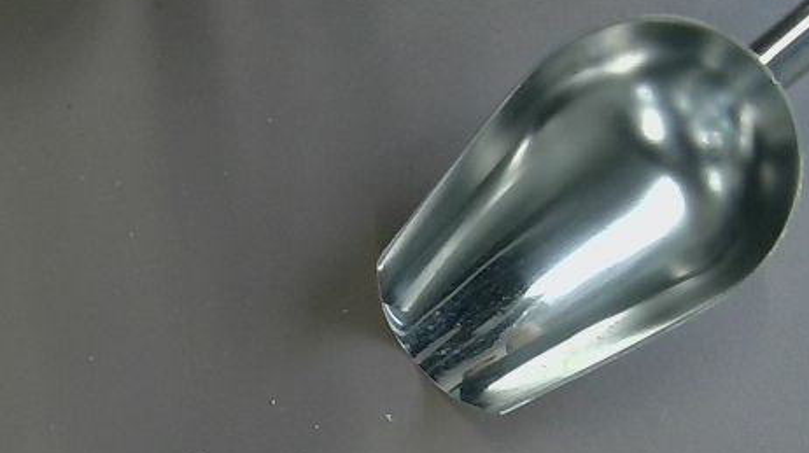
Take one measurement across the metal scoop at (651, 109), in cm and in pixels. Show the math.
True size ≈ 9.3 cm
Opposite edges: (580, 38), (779, 237)
Size in the image = sqrt((779 - 580)^2 + (237 - 38)^2) = 281 px
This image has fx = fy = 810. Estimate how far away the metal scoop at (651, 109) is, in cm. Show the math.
Distance from the camera = focal length * true size / size in the image = 810 * 9.3 / 281 = 26.8 cm
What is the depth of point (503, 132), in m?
0.271
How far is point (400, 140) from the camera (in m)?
0.303
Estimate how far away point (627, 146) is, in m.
0.272
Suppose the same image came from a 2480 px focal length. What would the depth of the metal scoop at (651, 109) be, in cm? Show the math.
Distance from the camera = focal length * true size / size in the image = 2480 * 9.3 / 281 = 82.1 cm
